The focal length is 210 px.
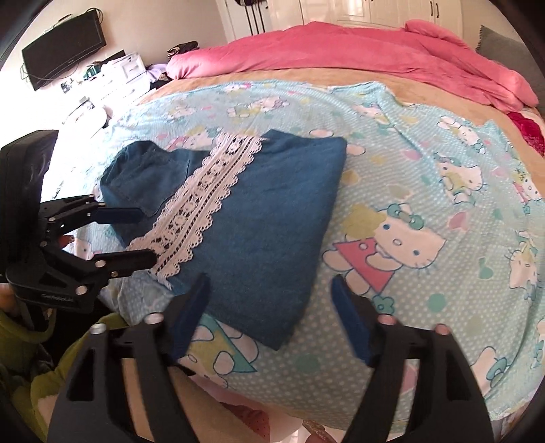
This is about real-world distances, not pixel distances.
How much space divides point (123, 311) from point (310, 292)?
20.7cm

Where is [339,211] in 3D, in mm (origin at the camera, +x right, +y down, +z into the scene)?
(65, -13, 190)

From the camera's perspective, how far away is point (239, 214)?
0.199m

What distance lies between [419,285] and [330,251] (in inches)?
3.26

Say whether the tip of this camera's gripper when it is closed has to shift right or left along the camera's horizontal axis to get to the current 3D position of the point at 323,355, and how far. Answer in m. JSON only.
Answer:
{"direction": "right", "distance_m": 0.036}

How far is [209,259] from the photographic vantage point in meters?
0.175

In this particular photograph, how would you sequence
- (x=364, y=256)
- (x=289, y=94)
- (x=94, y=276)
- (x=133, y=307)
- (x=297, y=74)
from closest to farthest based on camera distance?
(x=94, y=276) → (x=364, y=256) → (x=133, y=307) → (x=289, y=94) → (x=297, y=74)

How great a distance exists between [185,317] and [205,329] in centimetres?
9.7

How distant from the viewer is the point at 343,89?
0.383 m

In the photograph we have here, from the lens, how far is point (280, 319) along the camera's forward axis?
139mm

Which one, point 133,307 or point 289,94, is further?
point 289,94

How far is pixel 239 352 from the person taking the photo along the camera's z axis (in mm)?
140

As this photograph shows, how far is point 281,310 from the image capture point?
5.61 inches

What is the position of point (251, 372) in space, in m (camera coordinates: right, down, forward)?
(-0.014, 0.114, 0.131)

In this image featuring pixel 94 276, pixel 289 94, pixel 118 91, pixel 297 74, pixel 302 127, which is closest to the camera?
pixel 94 276

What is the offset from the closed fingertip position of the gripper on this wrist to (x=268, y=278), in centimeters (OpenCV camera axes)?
(-0.3, 0.6, 2.9)

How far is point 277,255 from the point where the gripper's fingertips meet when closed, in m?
0.042

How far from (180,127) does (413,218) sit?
458mm

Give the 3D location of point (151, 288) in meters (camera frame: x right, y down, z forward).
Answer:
(-0.121, 0.065, 0.181)

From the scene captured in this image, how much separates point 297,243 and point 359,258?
2.10 inches

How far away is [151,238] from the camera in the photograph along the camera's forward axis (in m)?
0.185

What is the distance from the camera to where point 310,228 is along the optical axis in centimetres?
17.6

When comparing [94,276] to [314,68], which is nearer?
[94,276]

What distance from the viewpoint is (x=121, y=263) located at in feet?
0.406

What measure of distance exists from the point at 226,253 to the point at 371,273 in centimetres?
12.2

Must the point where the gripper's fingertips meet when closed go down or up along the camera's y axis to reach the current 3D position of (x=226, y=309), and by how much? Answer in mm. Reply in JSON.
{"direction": "down", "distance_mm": 29}

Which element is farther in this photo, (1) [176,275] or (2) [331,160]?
(2) [331,160]
